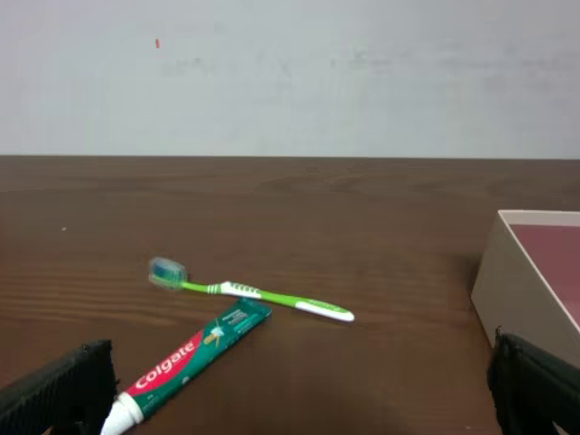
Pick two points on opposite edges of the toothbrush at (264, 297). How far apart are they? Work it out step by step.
True span ≈ 18.8 cm
Edges: (150, 269), (353, 320)
Apparent span = sqrt((353 - 150)^2 + (320 - 269)^2) = 209 px
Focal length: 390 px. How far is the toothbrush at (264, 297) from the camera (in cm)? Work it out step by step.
Distance = focal length * true span / apparent span = 390 * 18.8 / 209 = 35.1 cm
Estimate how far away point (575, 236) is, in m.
0.308
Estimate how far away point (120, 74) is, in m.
0.563
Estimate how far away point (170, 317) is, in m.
0.334
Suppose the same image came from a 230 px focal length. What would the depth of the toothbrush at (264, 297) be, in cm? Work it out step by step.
Distance = focal length * true span / apparent span = 230 * 18.8 / 209 = 20.7 cm
